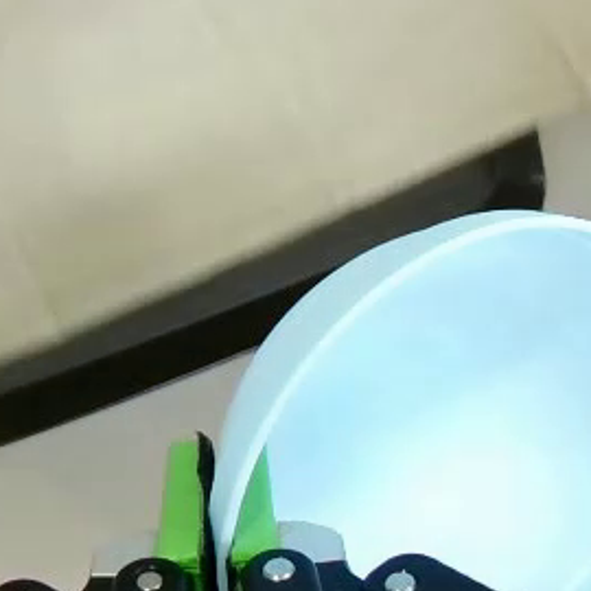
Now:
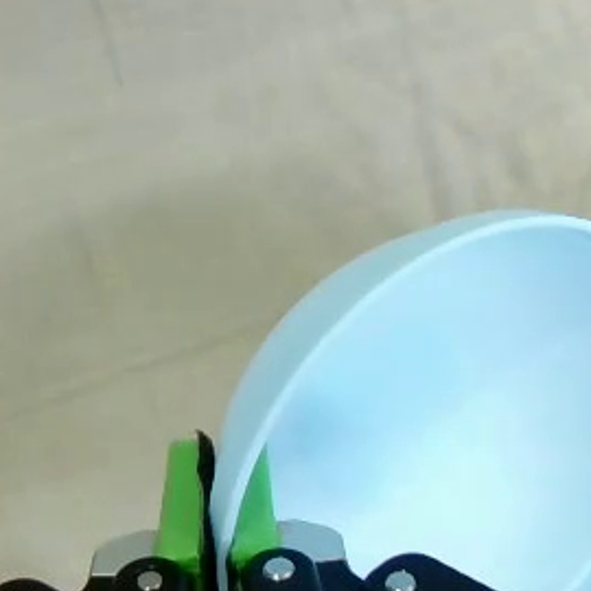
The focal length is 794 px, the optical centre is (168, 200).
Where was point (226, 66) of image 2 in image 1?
out of view
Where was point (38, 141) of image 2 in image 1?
out of view
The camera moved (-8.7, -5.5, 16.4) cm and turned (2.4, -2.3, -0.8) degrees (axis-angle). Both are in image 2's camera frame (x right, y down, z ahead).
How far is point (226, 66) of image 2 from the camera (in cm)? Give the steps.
Match in image 1: out of view, so can't triangulate
Depth ≈ 22.1 cm
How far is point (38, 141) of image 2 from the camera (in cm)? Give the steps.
Match in image 1: out of view, so can't triangulate
Depth ≈ 21.5 cm
